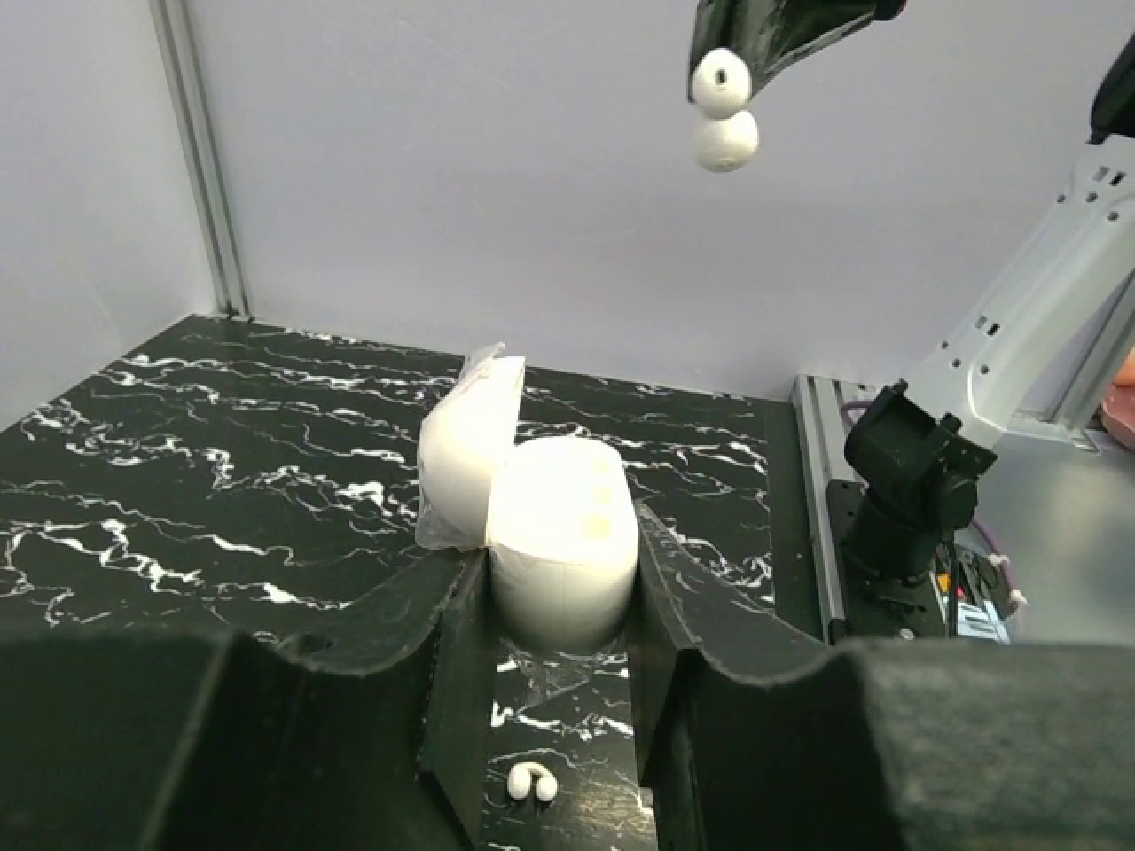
Would you mind estimating how wide the small white earbud at pixel (722,80) is? Tell me briefly.

Roughly 1.4 centimeters.

Estimate depth: the small white earbud at pixel (722,80). Tell me briefly.

16.1 centimeters, roughly.

